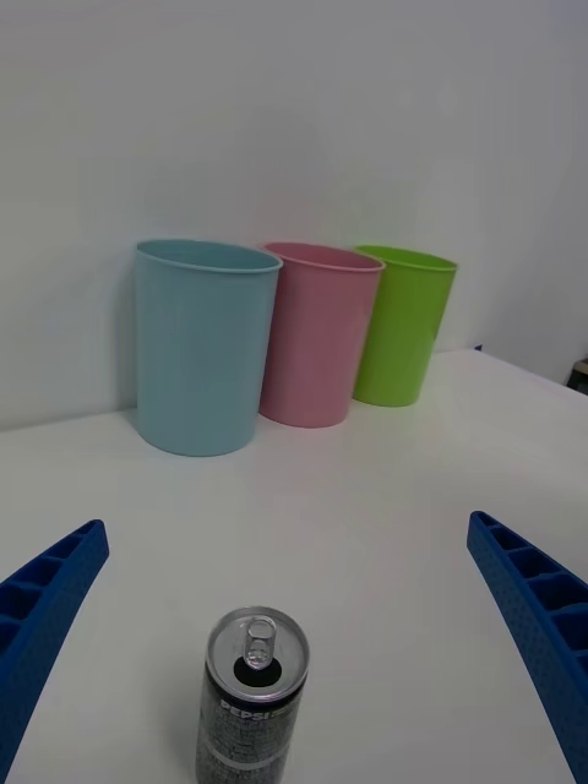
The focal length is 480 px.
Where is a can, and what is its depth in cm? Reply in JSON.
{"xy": [254, 695], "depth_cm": 22.0}
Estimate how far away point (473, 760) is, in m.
0.30
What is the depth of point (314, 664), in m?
0.34
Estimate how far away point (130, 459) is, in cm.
54.6
